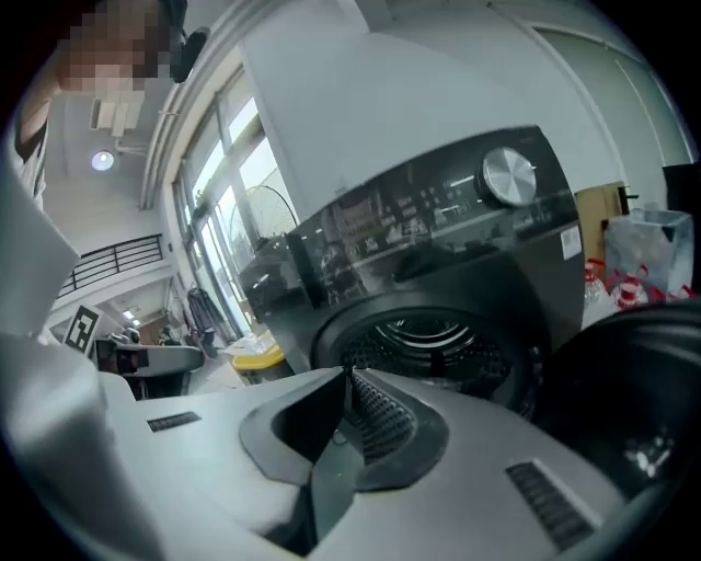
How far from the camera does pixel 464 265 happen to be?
16.3 cm

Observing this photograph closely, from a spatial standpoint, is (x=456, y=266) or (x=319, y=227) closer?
(x=456, y=266)

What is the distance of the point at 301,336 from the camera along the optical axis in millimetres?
308

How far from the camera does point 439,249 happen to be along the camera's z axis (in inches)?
6.63

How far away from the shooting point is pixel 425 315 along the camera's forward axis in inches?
7.95

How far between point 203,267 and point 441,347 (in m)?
4.116

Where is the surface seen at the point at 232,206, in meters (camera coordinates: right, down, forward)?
(-1.614, -1.117, 1.873)

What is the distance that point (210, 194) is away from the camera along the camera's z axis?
191.8cm

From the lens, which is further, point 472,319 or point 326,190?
point 326,190

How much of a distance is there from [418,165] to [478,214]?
82 millimetres

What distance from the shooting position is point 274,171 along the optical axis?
58.89 inches

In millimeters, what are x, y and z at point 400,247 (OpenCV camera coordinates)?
(58, -47, 185)

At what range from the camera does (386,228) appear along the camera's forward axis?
18.5 centimetres

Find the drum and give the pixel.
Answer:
(428, 335)

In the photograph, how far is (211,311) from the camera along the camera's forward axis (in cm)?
244.3

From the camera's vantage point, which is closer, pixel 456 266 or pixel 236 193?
pixel 456 266

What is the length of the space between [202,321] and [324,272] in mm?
3141

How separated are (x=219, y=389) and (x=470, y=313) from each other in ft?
7.902
